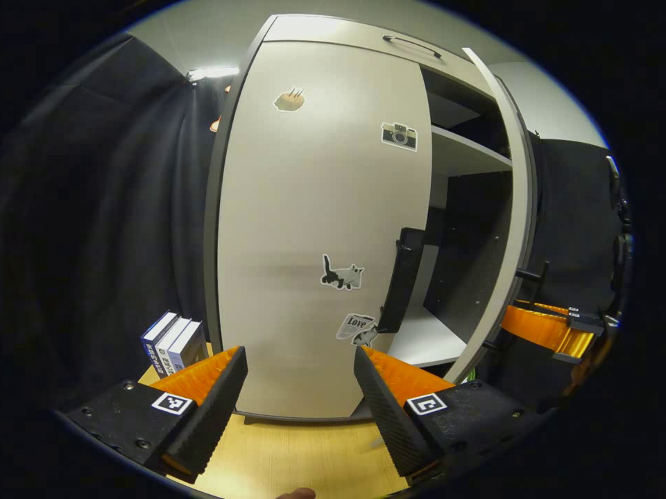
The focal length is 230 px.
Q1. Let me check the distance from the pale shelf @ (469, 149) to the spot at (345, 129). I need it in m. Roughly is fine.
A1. ~0.25 metres

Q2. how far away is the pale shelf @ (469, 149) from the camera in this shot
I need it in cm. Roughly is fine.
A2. About 30 centimetres from the camera.

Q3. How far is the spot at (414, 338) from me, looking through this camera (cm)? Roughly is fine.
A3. Around 43 centimetres.

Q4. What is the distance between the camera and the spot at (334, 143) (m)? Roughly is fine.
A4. Looks like 0.22 metres.

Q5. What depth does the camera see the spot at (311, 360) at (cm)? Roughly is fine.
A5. Its depth is about 29 centimetres.

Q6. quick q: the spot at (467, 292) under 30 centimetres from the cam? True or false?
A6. False

